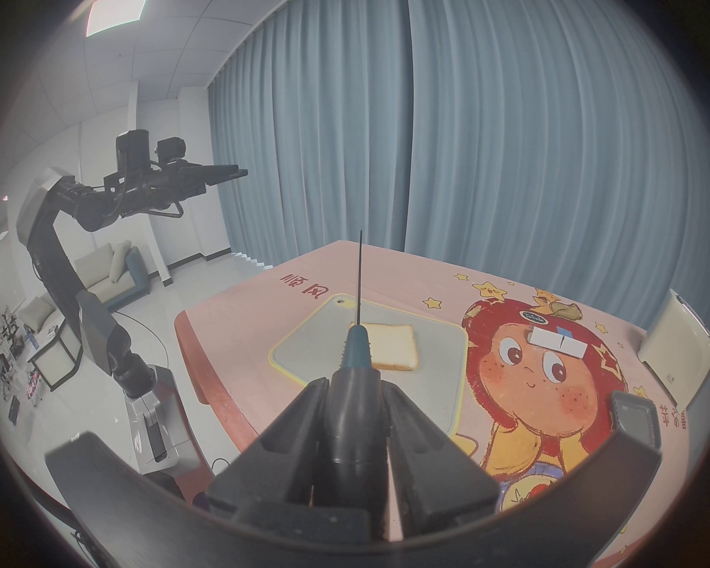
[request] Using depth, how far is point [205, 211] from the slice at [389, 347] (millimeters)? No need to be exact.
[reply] around 3458mm
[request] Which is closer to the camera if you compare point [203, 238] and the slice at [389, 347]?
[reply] the slice at [389, 347]
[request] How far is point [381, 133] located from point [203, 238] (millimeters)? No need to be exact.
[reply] around 3114mm
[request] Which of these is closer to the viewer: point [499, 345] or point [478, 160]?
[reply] point [499, 345]
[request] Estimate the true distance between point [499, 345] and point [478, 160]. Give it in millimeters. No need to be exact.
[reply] around 905mm
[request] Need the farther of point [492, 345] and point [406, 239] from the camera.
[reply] point [406, 239]
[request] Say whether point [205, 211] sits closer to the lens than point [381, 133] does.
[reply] no
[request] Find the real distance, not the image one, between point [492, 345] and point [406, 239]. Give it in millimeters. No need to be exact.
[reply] around 842mm
